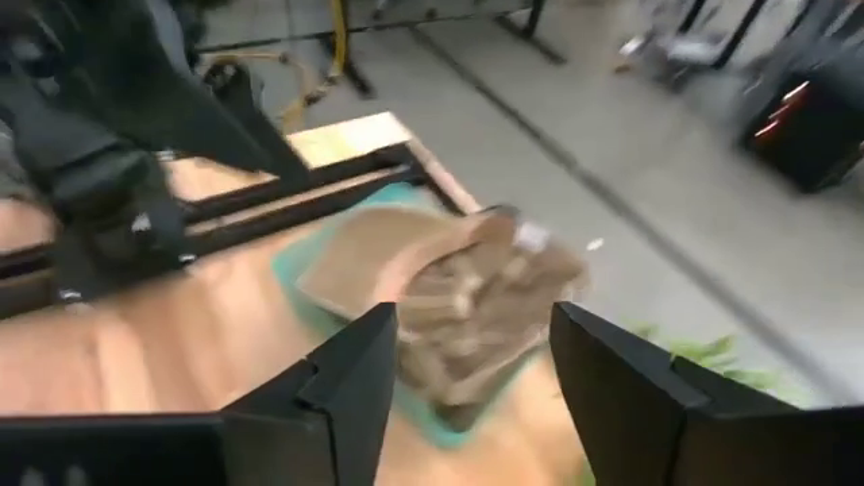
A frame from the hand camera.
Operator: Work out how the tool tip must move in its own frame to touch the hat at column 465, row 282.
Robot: right: 1.6 centimetres / down: 15.7 centimetres / forward: 34.9 centimetres
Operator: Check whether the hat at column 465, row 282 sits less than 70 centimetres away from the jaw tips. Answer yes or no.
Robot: yes
